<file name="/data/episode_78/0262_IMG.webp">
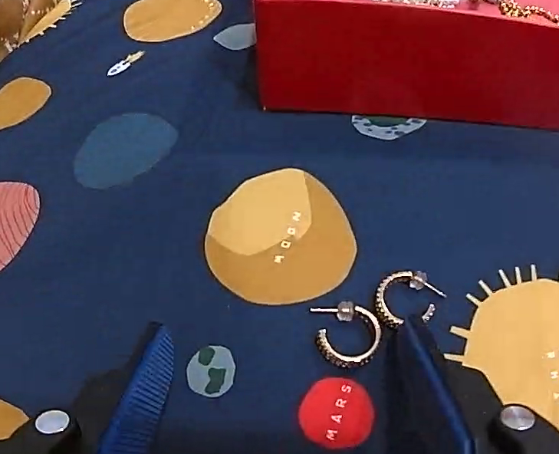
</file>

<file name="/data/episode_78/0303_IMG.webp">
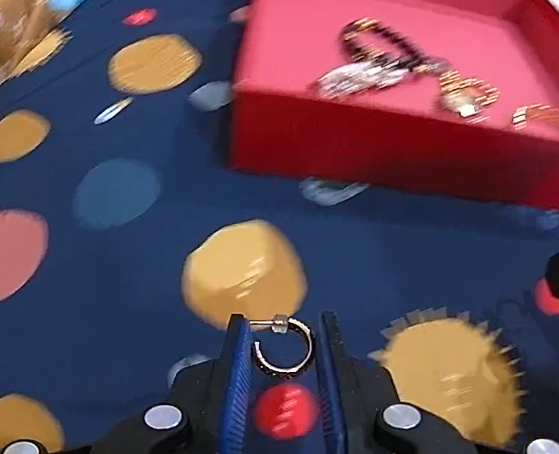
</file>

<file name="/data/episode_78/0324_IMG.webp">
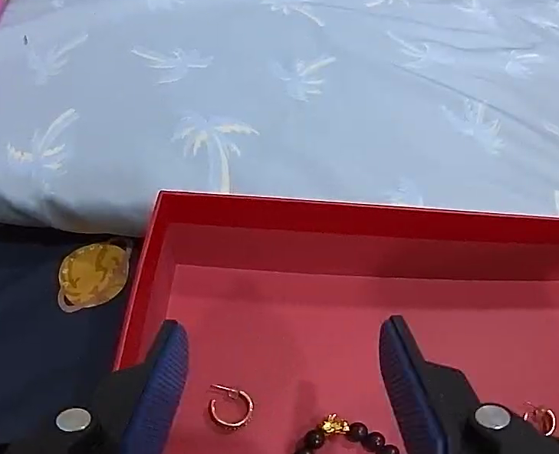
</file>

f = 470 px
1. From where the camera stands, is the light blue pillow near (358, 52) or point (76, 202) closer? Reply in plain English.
Point (76, 202) is the nearer one.
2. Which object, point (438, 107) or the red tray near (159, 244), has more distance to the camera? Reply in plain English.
I'd go with point (438, 107).
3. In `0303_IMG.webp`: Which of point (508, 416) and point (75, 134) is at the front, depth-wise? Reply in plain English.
That's point (508, 416).
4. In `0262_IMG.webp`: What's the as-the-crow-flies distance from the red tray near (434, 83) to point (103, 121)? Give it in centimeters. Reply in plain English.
Roughly 13.0 centimeters.
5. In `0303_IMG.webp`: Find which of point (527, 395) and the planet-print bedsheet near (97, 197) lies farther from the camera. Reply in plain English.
The planet-print bedsheet near (97, 197) is the farther one.
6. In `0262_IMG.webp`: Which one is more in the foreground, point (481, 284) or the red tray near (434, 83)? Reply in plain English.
I'd say point (481, 284).
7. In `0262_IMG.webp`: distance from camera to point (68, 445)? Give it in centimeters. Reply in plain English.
It's roughly 7.1 centimeters from the lens.
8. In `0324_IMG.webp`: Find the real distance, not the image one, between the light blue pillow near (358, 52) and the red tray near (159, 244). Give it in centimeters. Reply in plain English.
The distance is about 18.7 centimeters.
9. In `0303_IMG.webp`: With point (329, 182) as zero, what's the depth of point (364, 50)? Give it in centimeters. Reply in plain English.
The gap is 6.1 centimeters.
